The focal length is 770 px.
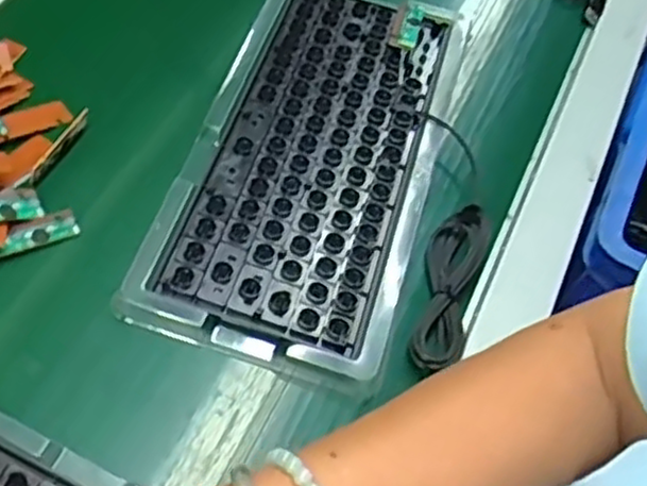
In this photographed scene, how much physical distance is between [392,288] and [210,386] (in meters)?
0.121

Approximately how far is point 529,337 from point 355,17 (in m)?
0.329

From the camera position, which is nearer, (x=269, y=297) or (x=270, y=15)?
(x=269, y=297)

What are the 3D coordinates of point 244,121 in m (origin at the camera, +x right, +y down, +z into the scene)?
(-0.054, -0.083, 0.524)

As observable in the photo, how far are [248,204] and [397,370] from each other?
0.137 m

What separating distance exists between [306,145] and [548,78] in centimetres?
24.4

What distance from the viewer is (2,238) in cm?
44.3

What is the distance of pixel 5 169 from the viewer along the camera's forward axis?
18.10 inches

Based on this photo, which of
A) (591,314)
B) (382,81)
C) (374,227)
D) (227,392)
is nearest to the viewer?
(591,314)

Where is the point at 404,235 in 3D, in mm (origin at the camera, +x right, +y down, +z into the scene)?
(50, -5, 487)

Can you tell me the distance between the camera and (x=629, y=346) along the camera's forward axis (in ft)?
1.107

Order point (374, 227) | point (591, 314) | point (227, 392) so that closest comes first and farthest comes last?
point (591, 314) < point (227, 392) < point (374, 227)

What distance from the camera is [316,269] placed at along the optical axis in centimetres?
46.6

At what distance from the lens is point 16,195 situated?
0.465 metres

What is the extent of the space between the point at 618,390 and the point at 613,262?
0.790ft

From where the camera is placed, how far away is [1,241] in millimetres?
442

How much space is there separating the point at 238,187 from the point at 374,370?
0.480ft

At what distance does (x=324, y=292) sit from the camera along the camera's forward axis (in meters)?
0.457

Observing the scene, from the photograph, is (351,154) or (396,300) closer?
(396,300)

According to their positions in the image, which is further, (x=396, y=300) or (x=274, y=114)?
(x=274, y=114)

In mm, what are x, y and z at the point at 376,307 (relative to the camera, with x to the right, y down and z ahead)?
(31, 38, 455)

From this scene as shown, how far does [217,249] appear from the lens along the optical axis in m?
0.463

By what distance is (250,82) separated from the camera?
54.3 centimetres
